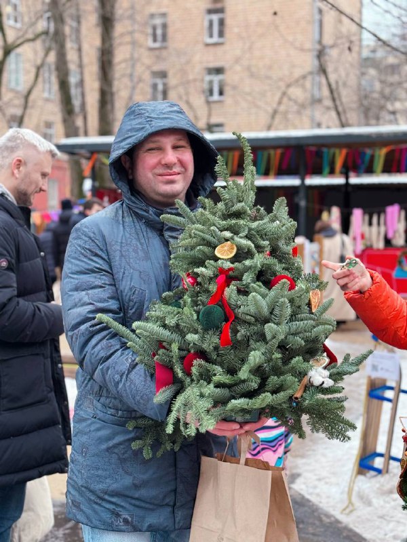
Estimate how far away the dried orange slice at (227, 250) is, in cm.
170.5
